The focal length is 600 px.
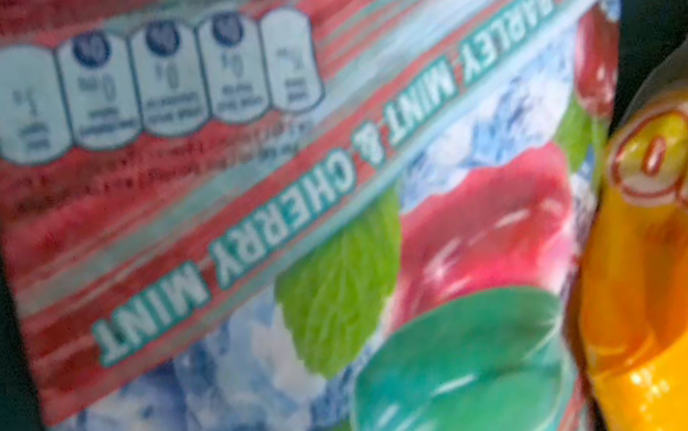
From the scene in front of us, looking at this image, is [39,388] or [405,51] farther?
[405,51]

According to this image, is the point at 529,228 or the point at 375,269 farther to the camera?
the point at 529,228

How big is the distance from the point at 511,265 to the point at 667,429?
4.2cm

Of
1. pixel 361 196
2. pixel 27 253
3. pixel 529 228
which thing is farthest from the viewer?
pixel 529 228

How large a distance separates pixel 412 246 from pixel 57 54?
0.053 m

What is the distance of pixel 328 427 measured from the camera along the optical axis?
84mm

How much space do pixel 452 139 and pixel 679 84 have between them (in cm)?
7.4

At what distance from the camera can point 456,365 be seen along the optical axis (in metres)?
0.098

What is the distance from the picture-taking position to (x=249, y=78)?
7.3cm

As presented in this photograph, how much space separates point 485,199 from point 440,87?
0.018 metres

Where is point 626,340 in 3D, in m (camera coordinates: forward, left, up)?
(0.112, -0.045, -0.020)

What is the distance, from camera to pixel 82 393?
0.216 feet

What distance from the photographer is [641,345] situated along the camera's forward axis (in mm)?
110

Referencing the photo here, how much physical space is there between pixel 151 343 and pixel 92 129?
0.025m

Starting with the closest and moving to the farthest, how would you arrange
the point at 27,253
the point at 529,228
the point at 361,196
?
1. the point at 27,253
2. the point at 361,196
3. the point at 529,228

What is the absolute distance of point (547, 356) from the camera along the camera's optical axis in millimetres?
112

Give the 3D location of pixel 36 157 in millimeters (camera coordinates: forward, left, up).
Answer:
(60, 33, 6)

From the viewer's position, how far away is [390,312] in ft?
0.288

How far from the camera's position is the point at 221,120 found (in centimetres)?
7.1

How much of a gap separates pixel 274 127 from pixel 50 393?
0.134ft

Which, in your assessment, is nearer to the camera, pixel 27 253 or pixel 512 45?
pixel 27 253

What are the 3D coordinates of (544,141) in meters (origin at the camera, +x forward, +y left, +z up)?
(0.108, -0.030, 0.010)

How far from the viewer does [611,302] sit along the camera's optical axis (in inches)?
4.67
